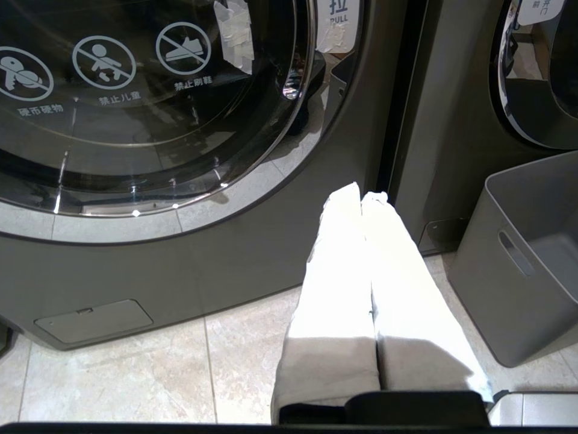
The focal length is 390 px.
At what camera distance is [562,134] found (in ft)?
1.968

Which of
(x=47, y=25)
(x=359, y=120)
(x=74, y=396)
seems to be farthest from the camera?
(x=74, y=396)

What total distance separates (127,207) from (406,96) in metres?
0.417

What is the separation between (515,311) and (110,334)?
72.1cm

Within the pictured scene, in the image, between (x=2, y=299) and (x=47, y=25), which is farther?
(x=2, y=299)

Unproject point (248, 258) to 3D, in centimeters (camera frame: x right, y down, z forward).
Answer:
(-7.1, 7.2, 69.7)

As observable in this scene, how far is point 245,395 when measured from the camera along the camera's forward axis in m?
0.710

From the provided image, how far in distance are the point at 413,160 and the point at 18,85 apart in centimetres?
51.9

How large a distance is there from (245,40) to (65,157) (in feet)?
0.820

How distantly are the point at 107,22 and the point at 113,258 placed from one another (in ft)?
1.114

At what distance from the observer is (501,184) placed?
64.3 cm

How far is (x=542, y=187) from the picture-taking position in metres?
0.689

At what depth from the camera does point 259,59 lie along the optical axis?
1.425 feet

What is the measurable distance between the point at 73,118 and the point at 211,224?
0.230 meters

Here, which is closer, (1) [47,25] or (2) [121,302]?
(1) [47,25]

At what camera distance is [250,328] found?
2.595ft

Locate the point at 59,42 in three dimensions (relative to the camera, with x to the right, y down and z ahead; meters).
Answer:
(-0.205, -0.156, 0.370)

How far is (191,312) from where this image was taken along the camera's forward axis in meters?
0.771

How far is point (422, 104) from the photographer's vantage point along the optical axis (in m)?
0.550

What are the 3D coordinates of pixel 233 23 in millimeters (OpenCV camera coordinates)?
(-54, -192, 398)

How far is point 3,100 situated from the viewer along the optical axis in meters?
0.405

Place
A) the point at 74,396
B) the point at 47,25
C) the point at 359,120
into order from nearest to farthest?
1. the point at 47,25
2. the point at 359,120
3. the point at 74,396
